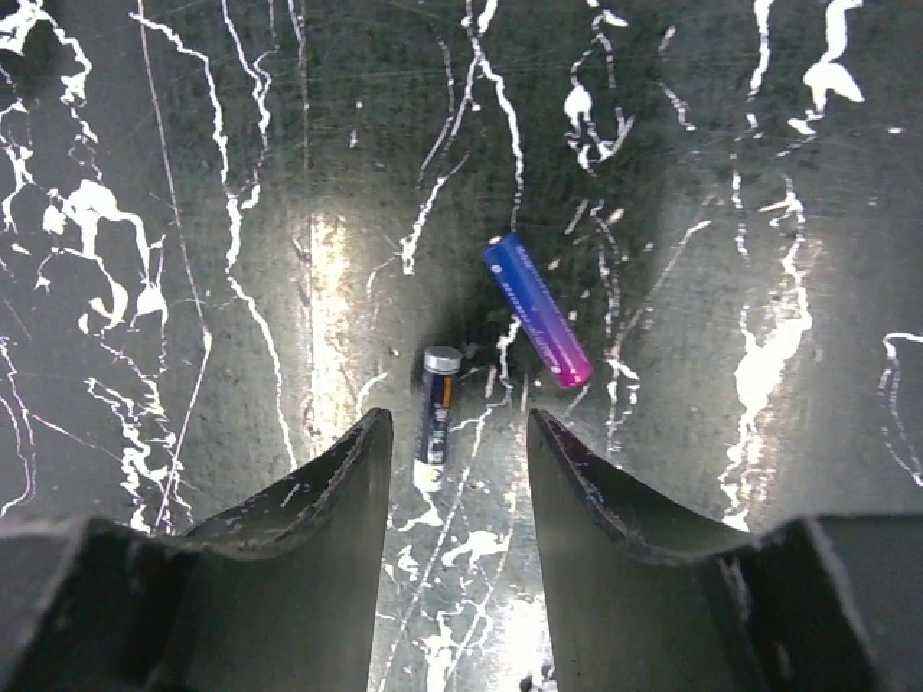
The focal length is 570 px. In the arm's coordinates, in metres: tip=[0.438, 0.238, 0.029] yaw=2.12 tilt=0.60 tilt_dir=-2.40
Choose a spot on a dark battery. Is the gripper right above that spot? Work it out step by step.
Dark battery: at (437, 415)
Spot straight below the gripper: (468, 403)
Error right in the picture ≈ -0.007 m
Error up in the picture ≈ 0.000 m
Picture right, in the arm's axes = (cos(yaw), sin(yaw)) = (cos(2.12), sin(2.12)) = (-0.522, 0.853)
Picture up, in the arm's axes = (-sin(yaw), cos(yaw)) = (-0.853, -0.522)
Move = error right × picture right + error up × picture up = -0.007 × (-0.522, 0.853) + 0.000 × (-0.853, -0.522) = (0.004, -0.006) m
Goal = tip + move = (0.438, 0.238) + (0.004, -0.006) = (0.442, 0.232) m
Length of the move = √(0.004² + (-0.006)²) = 0.007 m
Lined up (within 0.02 m)? 0.007 < 0.02, so yes
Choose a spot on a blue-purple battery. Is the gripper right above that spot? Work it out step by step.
Blue-purple battery: at (535, 309)
Spot straight below the gripper: (468, 403)
Error right in the picture ≈ 0.019 m
Error up in the picture ≈ 0.031 m
Picture right, in the arm's axes = (cos(yaw), sin(yaw)) = (cos(2.12), sin(2.12)) = (-0.522, 0.853)
Picture up, in the arm's axes = (-sin(yaw), cos(yaw)) = (-0.853, -0.522)
Move = error right × picture right + error up × picture up = 0.019 × (-0.522, 0.853) + 0.031 × (-0.853, -0.522) = (-0.036, 0.000) m
Goal = tip + move = (0.438, 0.238) + (-0.036, 0.000) = (0.402, 0.238) m
Length of the move = √((-0.036)² + 0.000²) = 0.036 m
Lined up (within 0.02 m)? 0.036 ≥ 0.02, so no
